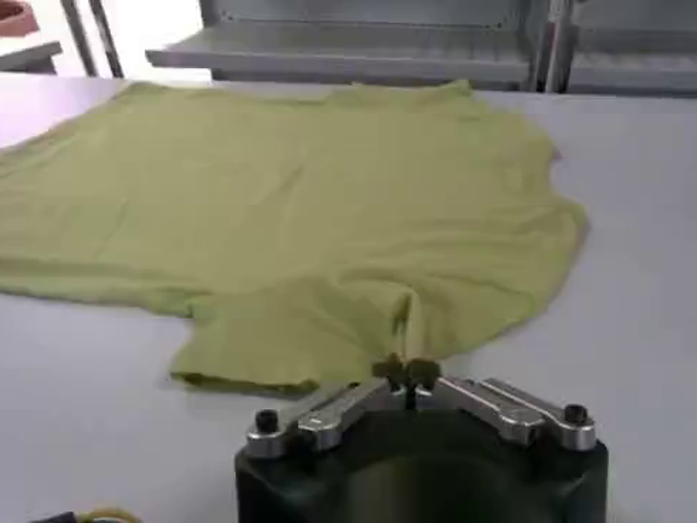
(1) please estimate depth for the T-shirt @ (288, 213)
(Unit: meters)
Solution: Approx. 0.371 meters
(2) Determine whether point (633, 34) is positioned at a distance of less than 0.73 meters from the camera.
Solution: No
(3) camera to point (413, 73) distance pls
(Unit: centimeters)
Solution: Approx. 106.5 centimeters
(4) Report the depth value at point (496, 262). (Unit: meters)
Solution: Approx. 0.304 meters
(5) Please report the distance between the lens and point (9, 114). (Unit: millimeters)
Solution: Approx. 598 millimeters
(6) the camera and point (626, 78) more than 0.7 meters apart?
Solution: Yes
